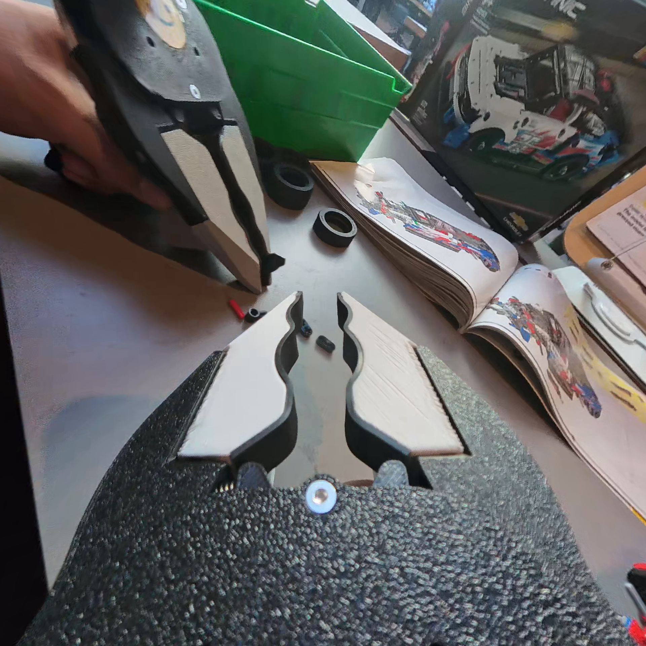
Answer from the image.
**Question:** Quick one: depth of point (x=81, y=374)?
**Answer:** around 0.134 metres

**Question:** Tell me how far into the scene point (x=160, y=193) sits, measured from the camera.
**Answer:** around 0.147 metres

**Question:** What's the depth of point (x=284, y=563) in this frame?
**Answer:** around 0.043 metres

